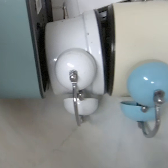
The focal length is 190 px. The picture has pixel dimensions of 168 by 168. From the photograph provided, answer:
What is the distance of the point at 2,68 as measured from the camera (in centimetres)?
13.5

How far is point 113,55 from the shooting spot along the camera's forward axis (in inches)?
6.72

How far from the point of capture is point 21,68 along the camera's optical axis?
13.7 centimetres

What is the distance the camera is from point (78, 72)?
0.159 meters

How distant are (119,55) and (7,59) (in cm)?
8.9

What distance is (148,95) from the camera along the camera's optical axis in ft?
0.521

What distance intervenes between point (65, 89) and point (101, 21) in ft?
0.223

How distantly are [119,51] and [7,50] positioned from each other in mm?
90

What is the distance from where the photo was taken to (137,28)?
167 mm

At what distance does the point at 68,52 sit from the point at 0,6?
67mm

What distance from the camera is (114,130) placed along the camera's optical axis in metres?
0.206

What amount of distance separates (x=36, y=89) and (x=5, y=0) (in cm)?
6.5

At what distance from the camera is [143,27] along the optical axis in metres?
0.166

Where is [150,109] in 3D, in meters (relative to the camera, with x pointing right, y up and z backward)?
(0.051, -0.019, -0.182)

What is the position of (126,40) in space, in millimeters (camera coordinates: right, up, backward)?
(31, 33, -167)

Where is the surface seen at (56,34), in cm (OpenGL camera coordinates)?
(-2.7, 4.3, -17.8)

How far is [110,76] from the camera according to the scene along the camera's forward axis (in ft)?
0.592
